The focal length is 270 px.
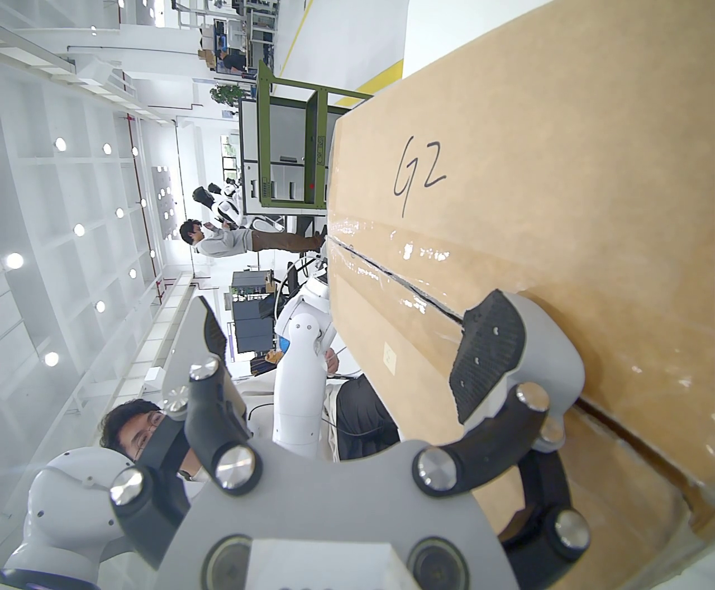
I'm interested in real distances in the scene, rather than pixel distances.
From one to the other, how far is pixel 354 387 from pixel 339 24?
2.93 meters

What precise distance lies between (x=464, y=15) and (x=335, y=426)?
104.4 cm

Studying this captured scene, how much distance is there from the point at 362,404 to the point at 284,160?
1.58 m

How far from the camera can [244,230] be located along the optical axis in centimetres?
259.3

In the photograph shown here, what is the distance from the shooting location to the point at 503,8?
0.769ft

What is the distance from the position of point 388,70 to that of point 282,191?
1020mm

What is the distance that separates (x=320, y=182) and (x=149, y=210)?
7019 mm

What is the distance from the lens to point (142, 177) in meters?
6.41

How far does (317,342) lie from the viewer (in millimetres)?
463

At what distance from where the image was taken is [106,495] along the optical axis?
28.1 cm

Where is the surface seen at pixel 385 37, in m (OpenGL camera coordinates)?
(0.269, 1.551, -1.568)

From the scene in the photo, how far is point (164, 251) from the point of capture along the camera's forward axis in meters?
6.94

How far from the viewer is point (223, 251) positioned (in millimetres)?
2453

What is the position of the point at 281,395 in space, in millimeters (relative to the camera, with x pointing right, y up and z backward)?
(-107, -187, -458)

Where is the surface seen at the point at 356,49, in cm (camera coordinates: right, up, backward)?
(10.7, 182.1, -195.4)

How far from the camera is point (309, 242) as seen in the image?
9.579 ft

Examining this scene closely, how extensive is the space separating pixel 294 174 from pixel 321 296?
5.269ft

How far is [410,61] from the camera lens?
1.276ft
